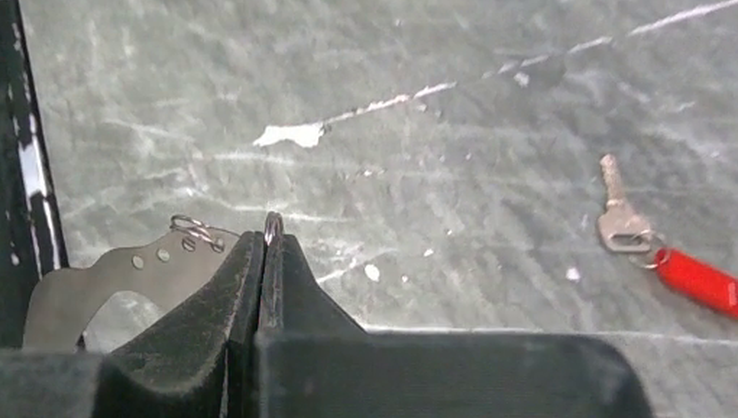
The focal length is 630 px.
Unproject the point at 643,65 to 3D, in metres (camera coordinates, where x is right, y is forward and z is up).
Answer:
(0.153, 0.369, 0.081)

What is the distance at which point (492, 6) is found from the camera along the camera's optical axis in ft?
1.23

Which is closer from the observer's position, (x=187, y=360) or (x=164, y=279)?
(x=187, y=360)

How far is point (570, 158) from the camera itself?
33.7 cm

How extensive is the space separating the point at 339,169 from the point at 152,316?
115mm

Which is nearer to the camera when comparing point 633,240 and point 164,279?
point 164,279

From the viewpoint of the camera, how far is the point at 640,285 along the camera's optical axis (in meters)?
0.31

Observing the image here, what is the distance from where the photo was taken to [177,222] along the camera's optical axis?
29.6 centimetres

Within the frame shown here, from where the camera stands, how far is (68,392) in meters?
0.03

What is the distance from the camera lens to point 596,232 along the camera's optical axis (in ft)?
1.06

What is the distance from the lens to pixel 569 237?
1.047 ft

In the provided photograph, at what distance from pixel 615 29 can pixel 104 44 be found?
29.4cm

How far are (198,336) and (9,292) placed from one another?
9.33 inches

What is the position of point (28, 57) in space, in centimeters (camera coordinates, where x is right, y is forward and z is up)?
(-19.0, 32.5, 8.4)

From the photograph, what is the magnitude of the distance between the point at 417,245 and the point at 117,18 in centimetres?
21.3

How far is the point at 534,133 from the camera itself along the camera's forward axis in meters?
0.34

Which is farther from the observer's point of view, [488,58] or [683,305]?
[488,58]
